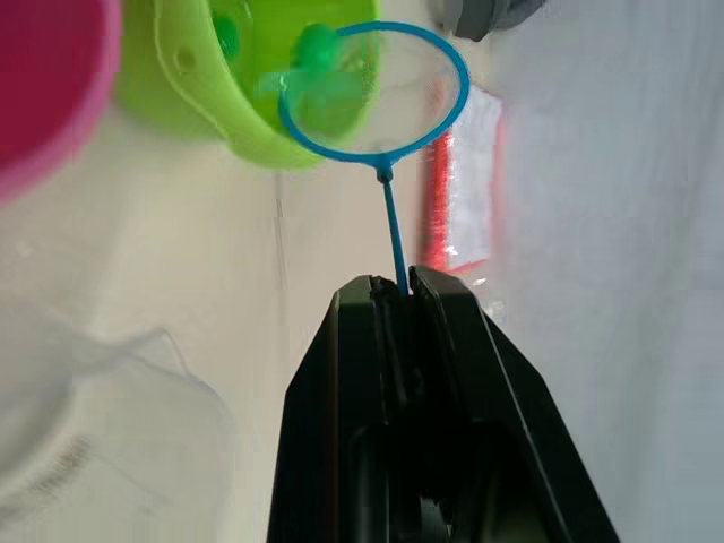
**How long would a straight line from the green bucket @ <221, 85> to the green fish @ <311, 51> be?**
4.1 cm

**Q: distance between point <523, 94> and point <69, 333>?**
58.1 cm

**I'd like the distance from the camera to the green fish @ <311, 51>.**
17.8 cm

**Quick one: depth of the green bucket @ <221, 85>?**
16.2 cm

**From where this photo was taken, how far away is point <535, 251>?**
60.9 cm

**Taking depth into account, what's the distance between point <645, 307> and point <535, 251>?**
14.8 cm

**Between point <253, 146> and point <523, 94>, which is further from where the shot was taken?**
point <523, 94>

